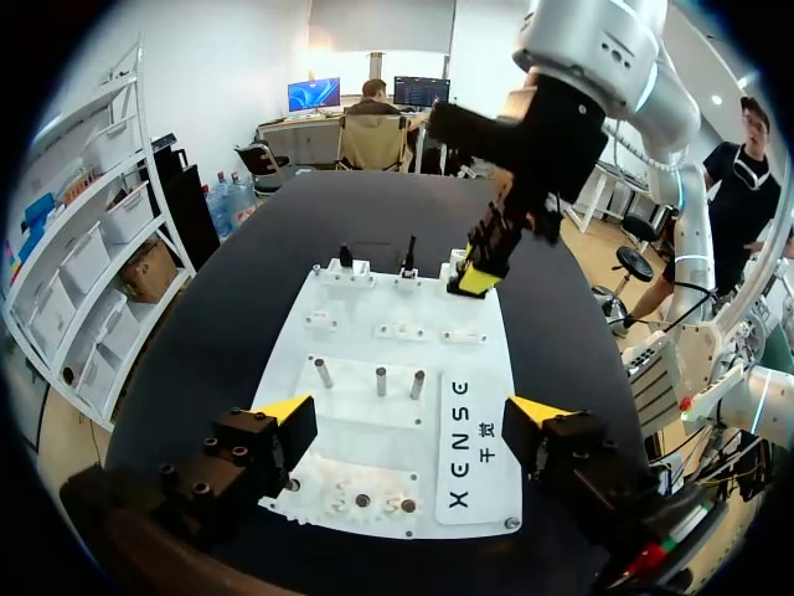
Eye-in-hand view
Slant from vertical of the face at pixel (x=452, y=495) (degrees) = 88
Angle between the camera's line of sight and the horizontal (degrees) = 44
